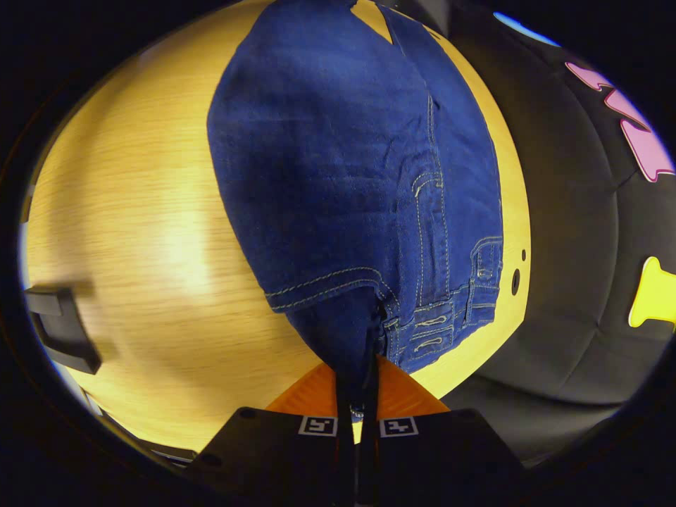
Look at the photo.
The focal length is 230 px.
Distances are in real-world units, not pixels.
the point at [282, 157] to the point at [414, 254] dist ... 0.123 m
the point at [282, 157] or the point at [414, 254] in front ... the point at [282, 157]
the point at [528, 189] distance to camera ... 0.386 m
the point at [274, 281] distance to camera ... 0.119 m
closer to camera (the point at [420, 155] vs the point at [352, 270]) ... the point at [352, 270]
depth at the point at [489, 364] ... 0.502 m
